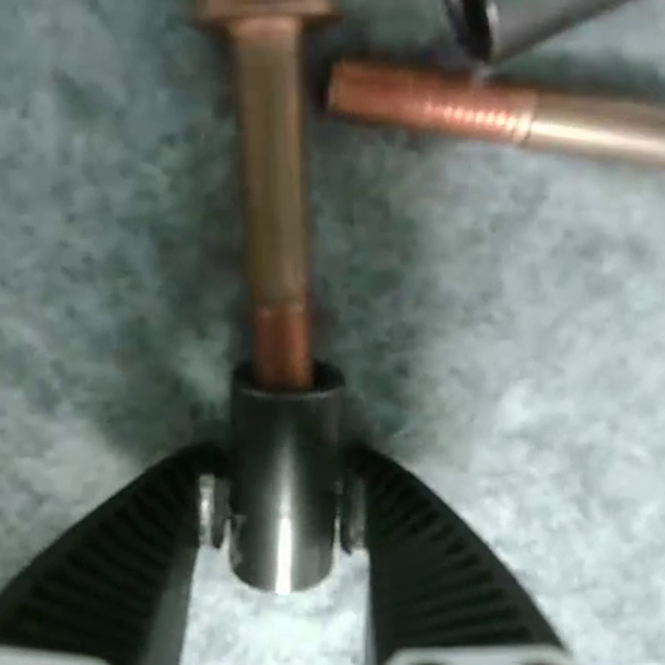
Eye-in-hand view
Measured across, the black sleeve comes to 18 millimetres.
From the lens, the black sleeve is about 103 millimetres away.
